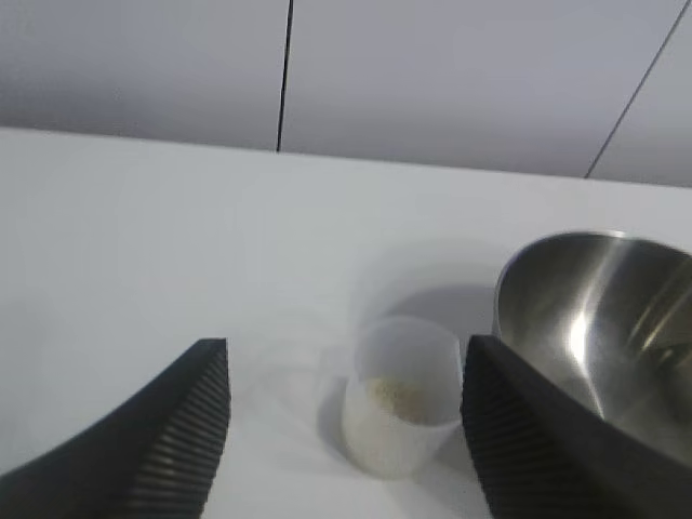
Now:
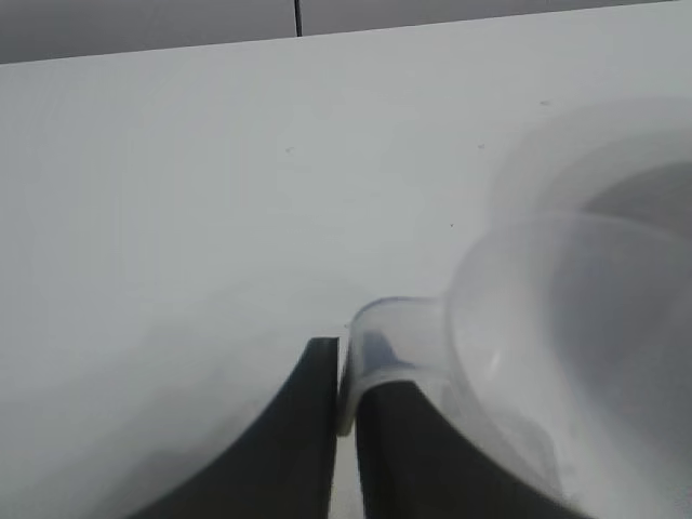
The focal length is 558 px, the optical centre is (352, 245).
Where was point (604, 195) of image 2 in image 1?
[426, 286]
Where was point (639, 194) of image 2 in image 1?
[445, 289]
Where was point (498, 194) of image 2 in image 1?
[365, 274]
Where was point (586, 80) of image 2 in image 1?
[445, 209]
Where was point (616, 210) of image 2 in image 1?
[429, 296]
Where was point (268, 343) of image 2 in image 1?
[210, 336]
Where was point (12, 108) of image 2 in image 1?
[74, 157]
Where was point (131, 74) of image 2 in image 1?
[155, 146]
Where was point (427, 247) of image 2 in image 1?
[314, 298]
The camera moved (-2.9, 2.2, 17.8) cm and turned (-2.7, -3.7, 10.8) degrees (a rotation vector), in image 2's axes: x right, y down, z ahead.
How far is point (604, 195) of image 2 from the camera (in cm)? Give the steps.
Same point in image 1: (426, 286)
Lens distortion: small
With the camera's turn undone = (426, 286) rotated by (2.7, 3.7, -10.8) degrees = (467, 242)
Disparity in x = 467 - 604 = -137 px
Pixels from centre = 467 - 352 = 115 px
Depth = (focal length × move right - pixels from centre × move ahead) / disparity = (558 × (-2.9) - 115 × 17.8) / (-137) = (-1618.2 - 2047) / (-137) = -3665.2 / (-137) = 26.8 cm
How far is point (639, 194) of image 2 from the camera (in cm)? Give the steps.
Same point in image 1: (445, 289)
Lens distortion: small
With the camera's turn undone = (445, 289) rotated by (2.7, 3.7, -10.8) degrees = (486, 241)
Disparity in x = 486 - 639 = -153 px
Pixels from centre = 486 - 352 = 134 px
Depth = (focal length × move right - pixels from centre × move ahead) / disparity = (558 × (-2.9) - 134 × 17.8) / (-153) = (-1618.2 - 2385.2) / (-153) = -4003.4 / (-153) = 26.2 cm
